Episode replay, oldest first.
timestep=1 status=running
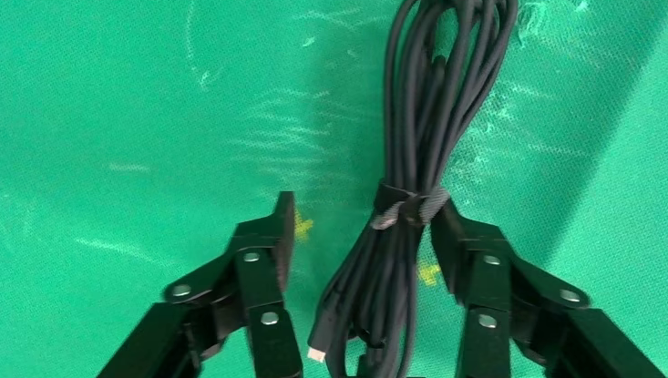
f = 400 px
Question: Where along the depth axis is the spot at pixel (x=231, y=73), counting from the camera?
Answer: Approximately 18.0 cm

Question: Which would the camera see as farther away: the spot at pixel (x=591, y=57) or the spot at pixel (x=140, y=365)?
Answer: The spot at pixel (x=591, y=57)

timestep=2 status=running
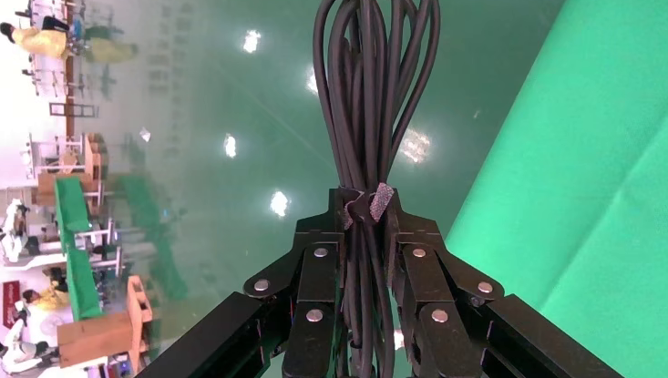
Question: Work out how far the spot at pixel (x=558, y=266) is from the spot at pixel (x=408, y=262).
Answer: Approximately 30.4 cm

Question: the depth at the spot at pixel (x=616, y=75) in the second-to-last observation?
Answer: Approximately 16.3 cm

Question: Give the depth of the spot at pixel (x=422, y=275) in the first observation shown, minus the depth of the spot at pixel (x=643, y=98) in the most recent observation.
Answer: -10.4 cm

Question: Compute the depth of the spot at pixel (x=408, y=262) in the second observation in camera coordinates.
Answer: Approximately 11.4 cm

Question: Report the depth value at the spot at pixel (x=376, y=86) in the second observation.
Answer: Approximately 15.2 cm

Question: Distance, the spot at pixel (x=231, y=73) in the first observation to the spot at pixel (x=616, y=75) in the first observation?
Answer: Approximately 16.5 cm

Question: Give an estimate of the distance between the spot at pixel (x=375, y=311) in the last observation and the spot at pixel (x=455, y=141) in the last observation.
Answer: Approximately 30.5 cm

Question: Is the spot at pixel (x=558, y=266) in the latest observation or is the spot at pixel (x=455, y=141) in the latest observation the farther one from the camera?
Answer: The spot at pixel (x=455, y=141) in the latest observation

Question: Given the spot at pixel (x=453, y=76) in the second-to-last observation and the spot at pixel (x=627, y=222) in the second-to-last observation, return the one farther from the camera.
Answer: The spot at pixel (x=627, y=222) in the second-to-last observation

